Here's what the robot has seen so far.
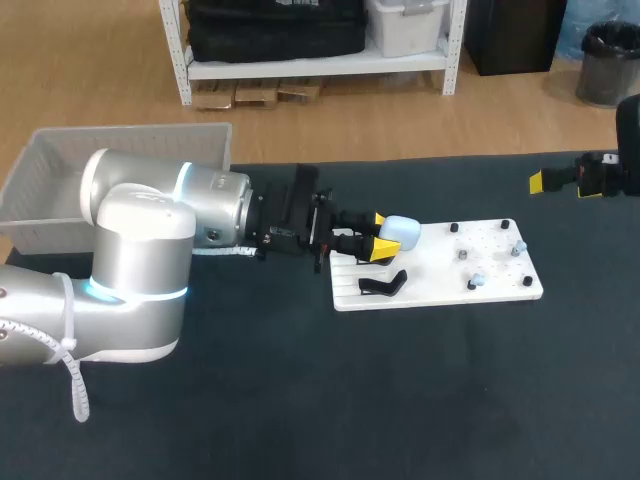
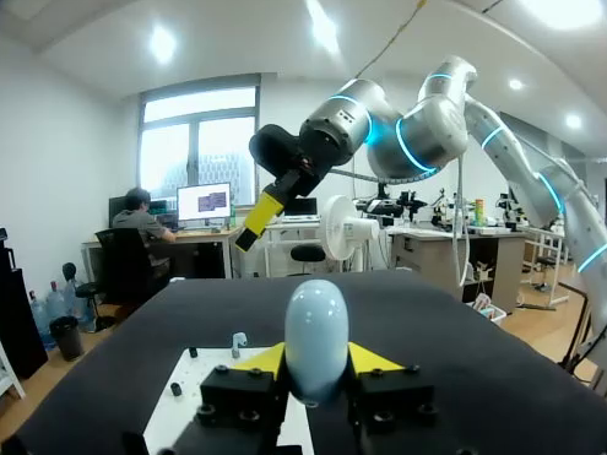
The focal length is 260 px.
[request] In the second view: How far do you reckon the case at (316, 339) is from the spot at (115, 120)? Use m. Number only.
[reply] 3.44
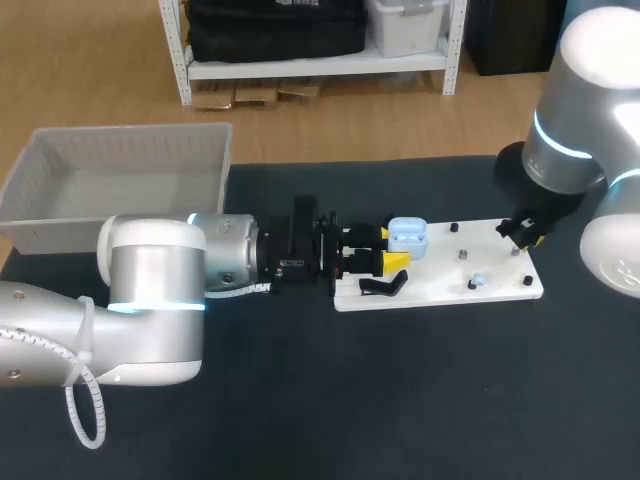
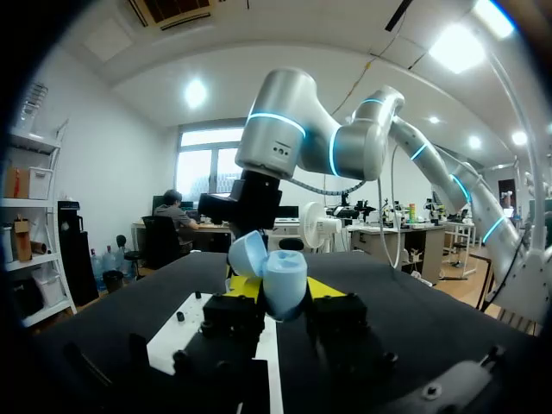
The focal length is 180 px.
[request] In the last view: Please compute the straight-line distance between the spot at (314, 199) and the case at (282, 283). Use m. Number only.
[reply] 2.70
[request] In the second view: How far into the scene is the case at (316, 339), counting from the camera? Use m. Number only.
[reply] 0.09
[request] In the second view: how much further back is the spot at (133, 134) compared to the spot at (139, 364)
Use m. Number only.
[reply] 2.38
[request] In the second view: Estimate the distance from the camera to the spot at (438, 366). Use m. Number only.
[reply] 0.25
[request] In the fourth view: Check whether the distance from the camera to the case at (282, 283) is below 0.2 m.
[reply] yes
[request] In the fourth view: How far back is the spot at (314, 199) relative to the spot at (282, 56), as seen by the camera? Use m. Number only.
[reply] 1.35
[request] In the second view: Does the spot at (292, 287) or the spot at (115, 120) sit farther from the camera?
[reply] spot at (115, 120)
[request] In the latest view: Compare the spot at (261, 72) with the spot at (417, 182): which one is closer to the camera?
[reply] spot at (261, 72)
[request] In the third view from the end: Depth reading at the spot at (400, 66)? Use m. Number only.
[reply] 2.27
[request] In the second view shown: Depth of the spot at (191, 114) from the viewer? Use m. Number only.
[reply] 2.68
